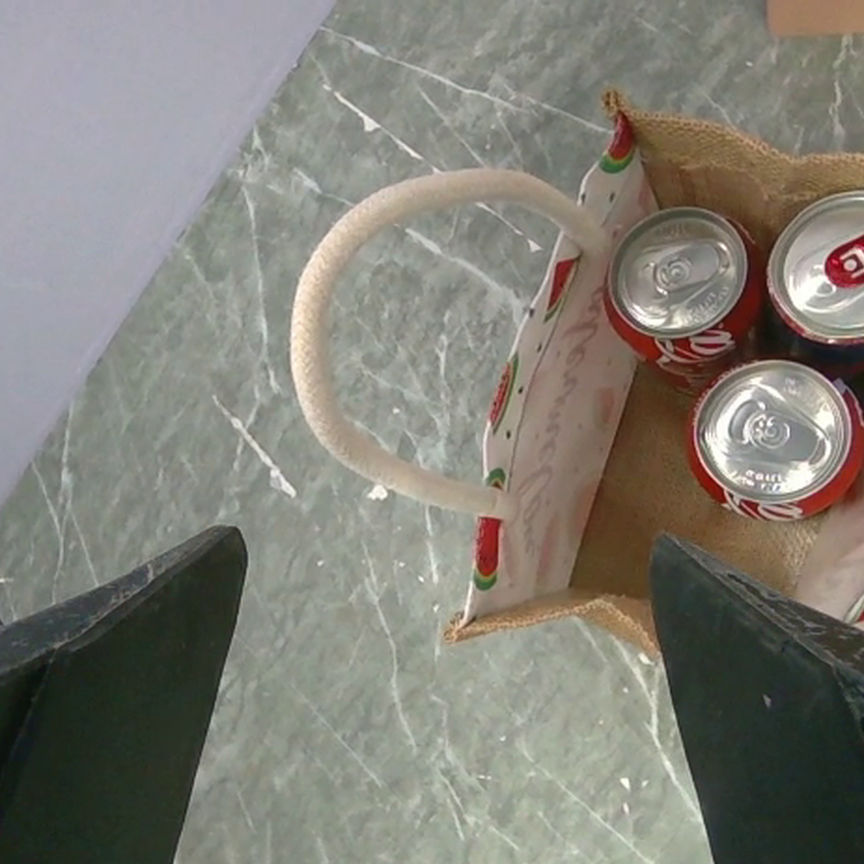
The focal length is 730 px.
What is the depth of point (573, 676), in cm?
40.8
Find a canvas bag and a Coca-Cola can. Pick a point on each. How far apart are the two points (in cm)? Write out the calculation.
Canvas bag: at (588, 476), depth: about 39.5 cm
Coca-Cola can: at (683, 278), depth: about 28.9 cm
Gap across the image: about 8.4 cm
Depth gap = 39.5 - 28.9 = 10.6 cm
Straight-line distance = sqrt(gap across the image^2 + depth gap^2) = sqrt(8.4^2 + 10.6^2) = 13.5 cm
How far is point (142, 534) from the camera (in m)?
0.553
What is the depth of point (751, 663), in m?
0.100
